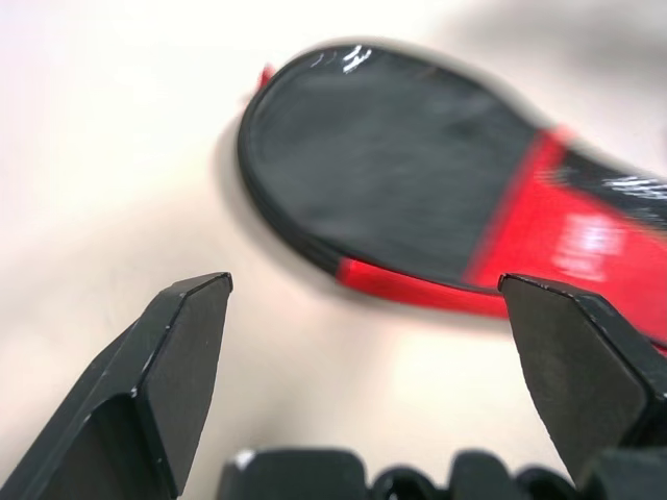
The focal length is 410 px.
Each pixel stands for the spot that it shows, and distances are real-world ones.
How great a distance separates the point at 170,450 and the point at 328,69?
7.69 inches

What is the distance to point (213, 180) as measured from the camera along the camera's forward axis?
0.592 feet

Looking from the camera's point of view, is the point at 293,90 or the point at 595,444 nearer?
the point at 595,444

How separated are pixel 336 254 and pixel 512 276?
0.072m

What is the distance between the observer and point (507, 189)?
0.198 meters

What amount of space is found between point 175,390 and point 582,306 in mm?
72

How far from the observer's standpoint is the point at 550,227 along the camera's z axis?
0.605 ft

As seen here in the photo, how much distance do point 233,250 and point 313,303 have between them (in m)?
0.038

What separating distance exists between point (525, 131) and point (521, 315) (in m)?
0.161

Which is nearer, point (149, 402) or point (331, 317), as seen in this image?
point (149, 402)

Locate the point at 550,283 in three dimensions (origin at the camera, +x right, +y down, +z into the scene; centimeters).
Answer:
(4.7, 0.7, 8.8)

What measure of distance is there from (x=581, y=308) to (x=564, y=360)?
11 millimetres

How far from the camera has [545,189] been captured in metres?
0.197

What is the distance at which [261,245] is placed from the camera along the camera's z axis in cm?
16.6

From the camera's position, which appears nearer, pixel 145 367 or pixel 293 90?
pixel 145 367

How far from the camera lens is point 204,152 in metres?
0.189

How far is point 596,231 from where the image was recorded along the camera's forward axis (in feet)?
0.608

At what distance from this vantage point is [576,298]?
75 millimetres

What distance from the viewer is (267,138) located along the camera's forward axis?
18.5 cm

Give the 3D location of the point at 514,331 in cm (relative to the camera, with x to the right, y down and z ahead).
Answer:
(4.3, 1.9, 9.6)

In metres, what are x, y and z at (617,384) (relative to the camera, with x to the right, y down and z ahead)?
(0.044, 0.021, 0.063)
